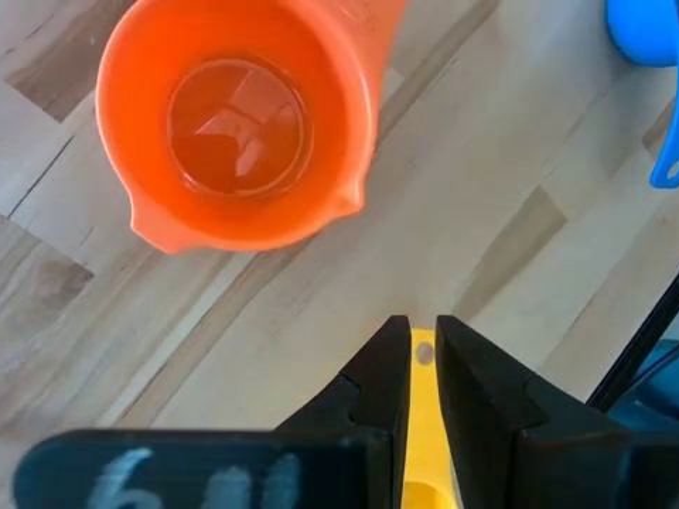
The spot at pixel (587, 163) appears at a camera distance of 25 cm.
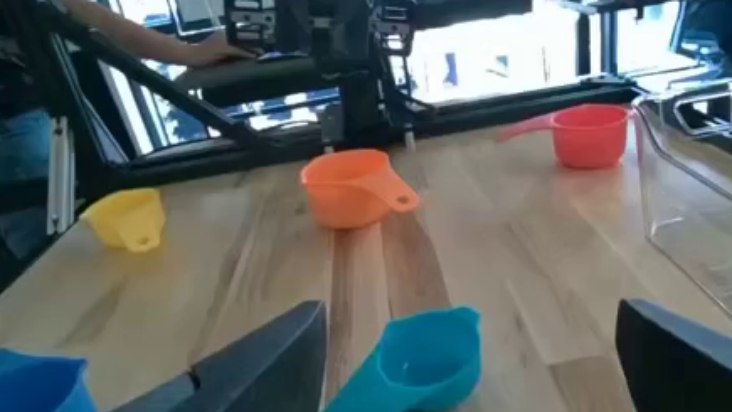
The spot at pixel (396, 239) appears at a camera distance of 49 cm.
